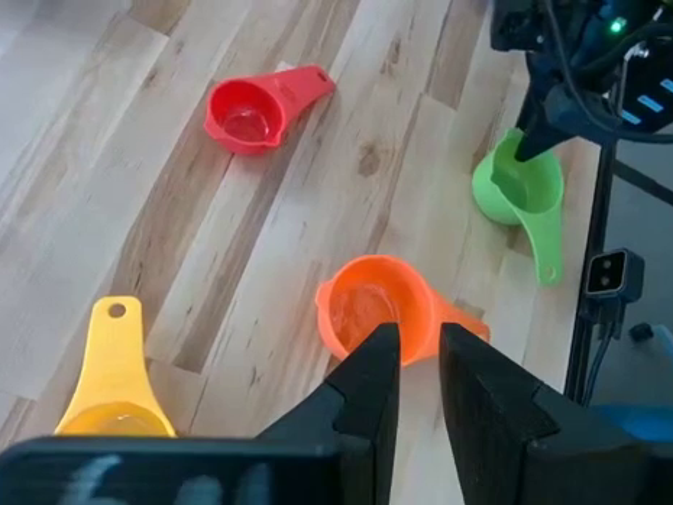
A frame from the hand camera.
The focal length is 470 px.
To reach the yellow cup near column 113, row 410, which way would the orange cup near column 377, row 294 need to slide across the image, right or left?
[a] right
[b] left
b
quick one: does the green cup near column 515, row 187 move right or left to get to the yellow cup near column 113, row 410?
[a] left
[b] right
a
Which direction, right or left, takes the gripper closer to the red plastic cup near column 258, row 102?
[a] right
[b] left
b
If the robot picked up the red plastic cup near column 258, row 102, which way would it have to carry it in the image to reach the yellow cup near column 113, row 410, down or up?
[a] down
[b] up
a
Direction in the image for moving the green cup near column 515, row 187 to the yellow cup near column 113, row 410? Select up or down.
[a] down
[b] up
a
From the camera's viewpoint, does the green cup near column 515, row 187 sit closer or farther than the yellow cup near column 113, row 410?
[a] closer
[b] farther
b
Measured from the orange cup near column 377, row 294, is the yellow cup near column 113, row 410 up or down in the camera frame?
[a] down
[b] up
a
